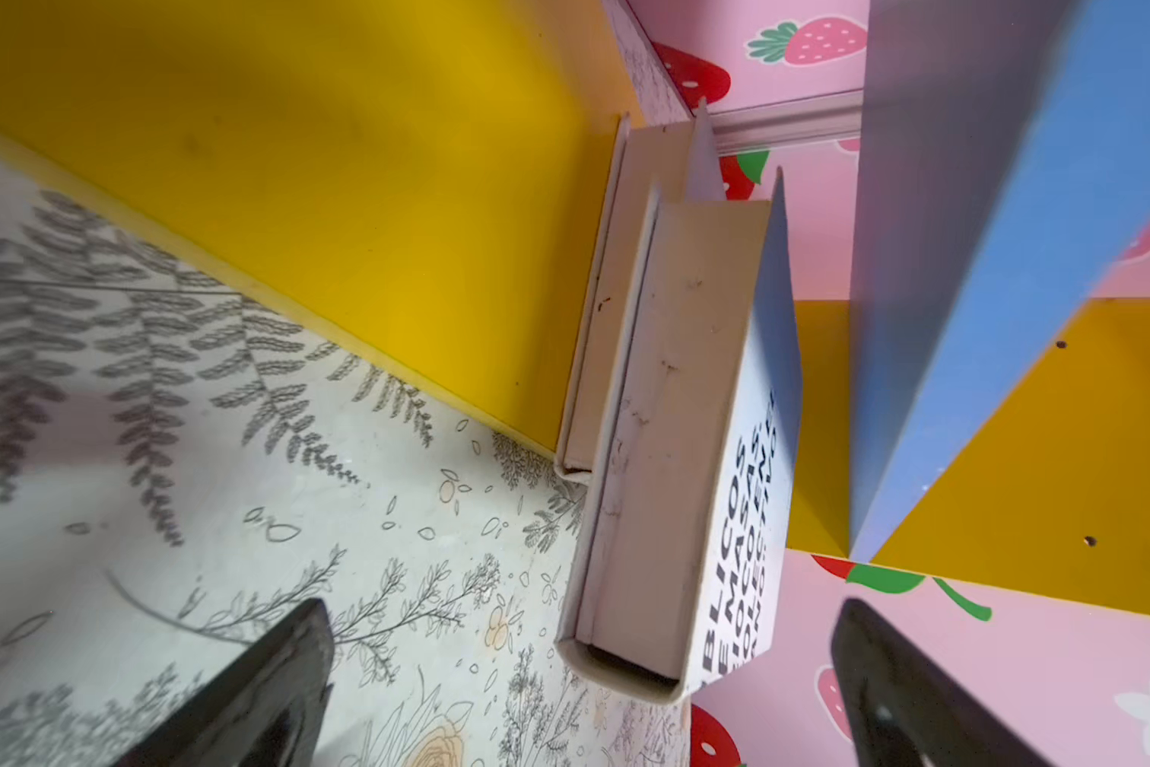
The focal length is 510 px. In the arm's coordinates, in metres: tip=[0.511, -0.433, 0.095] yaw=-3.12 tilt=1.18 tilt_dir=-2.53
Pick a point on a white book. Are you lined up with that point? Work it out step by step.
White book: at (680, 552)
Where the gripper would land if lowered straight down: (303, 564)
Error right in the picture ~ 0.062 m
Error up in the picture ~ -0.004 m
Picture right, in the arm's axes = (cos(yaw), sin(yaw)) = (cos(-3.12), sin(-3.12)) = (-1.000, -0.022)
Picture up, in the arm's axes = (-sin(yaw), cos(yaw)) = (0.022, -1.000)
Move = error right * picture right + error up * picture up = 0.062 * (-1.000, -0.022) + (-0.004) * (0.022, -1.000) = (-0.062, 0.003) m
Goal = tip + move = (0.511, -0.433) + (-0.062, 0.003) = (0.449, -0.430) m
Length of the move = sqrt((-0.062)**2 + 0.003**2) = 0.062 m
Lined up (within 0.02 m)? 0.062 >= 0.02, so no
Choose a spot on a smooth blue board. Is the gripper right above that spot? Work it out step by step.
Smooth blue board: at (1050, 169)
Where the gripper would land if lowered straight down: (303, 564)
Error right in the picture ~ -0.030 m (as if seen from straight overhead; perspective puts the point's pixel right of the landing spot)
Error up in the picture ~ 0.061 m
Picture right, in the arm's axes = (cos(yaw), sin(yaw)) = (cos(-3.12), sin(-3.12)) = (-1.000, -0.022)
Picture up, in the arm's axes = (-sin(yaw), cos(yaw)) = (0.022, -1.000)
Move = error right * picture right + error up * picture up = -0.030 * (-1.000, -0.022) + 0.061 * (0.022, -1.000) = (0.031, -0.060) m
Goal = tip + move = (0.511, -0.433) + (0.031, -0.060) = (0.542, -0.493) m
Length of the move = sqrt(0.031**2 + (-0.060)**2) = 0.068 m
Lined up (within 0.02 m)? 0.068 >= 0.02, so no
